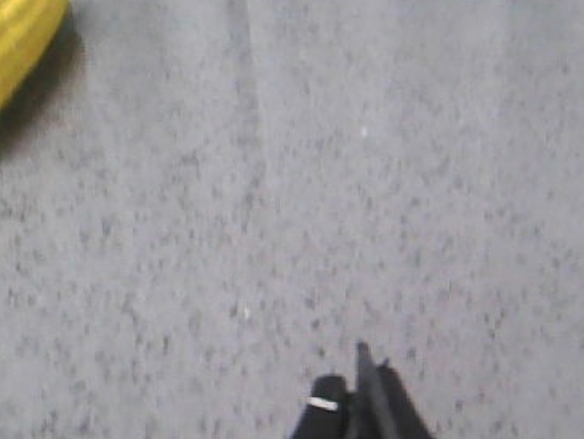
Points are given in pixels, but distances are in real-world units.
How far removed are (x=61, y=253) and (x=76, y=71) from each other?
0.466 feet

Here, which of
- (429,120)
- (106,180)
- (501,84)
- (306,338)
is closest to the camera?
(306,338)

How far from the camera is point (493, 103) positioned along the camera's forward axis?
31.3cm

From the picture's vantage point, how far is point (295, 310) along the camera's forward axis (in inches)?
8.60

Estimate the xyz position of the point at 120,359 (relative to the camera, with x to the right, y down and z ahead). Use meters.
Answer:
(-0.044, 0.036, 0.208)

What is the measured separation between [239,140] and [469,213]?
3.78 inches

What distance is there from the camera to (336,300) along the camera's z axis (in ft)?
0.723

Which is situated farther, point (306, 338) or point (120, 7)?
point (120, 7)

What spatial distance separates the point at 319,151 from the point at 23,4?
14.4 cm

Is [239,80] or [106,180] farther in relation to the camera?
[239,80]

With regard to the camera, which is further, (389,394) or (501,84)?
(501,84)

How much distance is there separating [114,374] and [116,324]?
0.062 ft

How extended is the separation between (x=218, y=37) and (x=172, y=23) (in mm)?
34

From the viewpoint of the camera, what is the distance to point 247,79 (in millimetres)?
346

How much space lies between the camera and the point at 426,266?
0.752 feet

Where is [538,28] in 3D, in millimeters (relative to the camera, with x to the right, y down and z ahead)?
(119, -92, 374)

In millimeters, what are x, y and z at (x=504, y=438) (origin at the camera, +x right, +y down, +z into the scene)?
(49, 50, 178)

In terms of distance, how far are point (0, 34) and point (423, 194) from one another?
0.175m

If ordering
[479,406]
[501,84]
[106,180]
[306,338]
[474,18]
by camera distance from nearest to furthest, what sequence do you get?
1. [479,406]
2. [306,338]
3. [106,180]
4. [501,84]
5. [474,18]

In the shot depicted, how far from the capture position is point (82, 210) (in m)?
0.267

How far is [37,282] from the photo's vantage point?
23.7 centimetres

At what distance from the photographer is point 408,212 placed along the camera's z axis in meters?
0.253

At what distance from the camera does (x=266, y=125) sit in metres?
0.308
